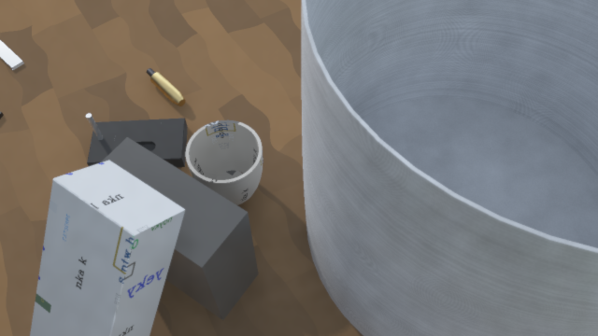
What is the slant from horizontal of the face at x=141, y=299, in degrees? 90°
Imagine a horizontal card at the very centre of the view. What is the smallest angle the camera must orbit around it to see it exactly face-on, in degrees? 33°
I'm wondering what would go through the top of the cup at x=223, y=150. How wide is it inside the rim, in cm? 4.6 cm
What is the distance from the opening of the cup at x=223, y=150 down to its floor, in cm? 4.7 cm
